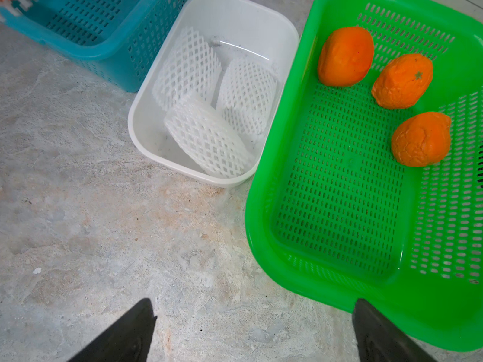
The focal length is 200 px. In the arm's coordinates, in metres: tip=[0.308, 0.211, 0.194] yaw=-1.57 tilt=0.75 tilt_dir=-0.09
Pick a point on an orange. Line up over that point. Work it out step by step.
Orange: pixel (346, 55)
Spot straight below the gripper: (238, 273)
Error right in the image ≈ 0.138 m
Error up in the image ≈ 0.270 m
Image right, in the arm's axes = (cos(yaw), sin(yaw)) = (cos(-1.57), sin(-1.57)) = (0.001, -1.000)
Image up, in the arm's axes = (-sin(yaw), cos(yaw)) = (1.000, 0.001)
Move = error right × image right + error up × image up = 0.138 × (0.001, -1.000) + 0.270 × (1.000, 0.001) = (0.270, -0.138) m
Target = tip + move = (0.308, 0.211) + (0.270, -0.138) = (0.578, 0.073) m
Length of the move = √(0.270² + (-0.138)²) = 0.303 m
Already lined up (within 0.02 m)? 0.303 ≥ 0.02, so no
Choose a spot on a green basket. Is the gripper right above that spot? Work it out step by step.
Green basket: pixel (360, 227)
Spot straight below the gripper: (238, 273)
Error right in the image ≈ 0.174 m
Error up in the image ≈ 0.061 m
Image right, in the arm's axes = (cos(yaw), sin(yaw)) = (cos(-1.57), sin(-1.57)) = (0.001, -1.000)
Image up, in the arm's axes = (-sin(yaw), cos(yaw)) = (1.000, 0.001)
Move = error right × image right + error up × image up = 0.174 × (0.001, -1.000) + 0.061 × (1.000, 0.001) = (0.061, -0.174) m
Target = tip + move = (0.308, 0.211) + (0.061, -0.174) = (0.369, 0.037) m
Length of the move = √(0.061² + (-0.174)²) = 0.184 m
Lined up (within 0.02 m)? 0.184 ≥ 0.02, so no
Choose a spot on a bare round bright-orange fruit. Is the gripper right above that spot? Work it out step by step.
Bare round bright-orange fruit: pixel (420, 138)
Spot straight below the gripper: (238, 273)
Error right in the image ≈ 0.234 m
Error up in the image ≈ 0.163 m
Image right, in the arm's axes = (cos(yaw), sin(yaw)) = (cos(-1.57), sin(-1.57)) = (0.001, -1.000)
Image up, in the arm's axes = (-sin(yaw), cos(yaw)) = (1.000, 0.001)
Move = error right × image right + error up × image up = 0.234 × (0.001, -1.000) + 0.163 × (1.000, 0.001) = (0.163, -0.234) m
Target = tip + move = (0.308, 0.211) + (0.163, -0.234) = (0.471, -0.023) m
Length of the move = √(0.163² + (-0.234)²) = 0.285 m
Lined up (within 0.02 m)? 0.285 ≥ 0.02, so no
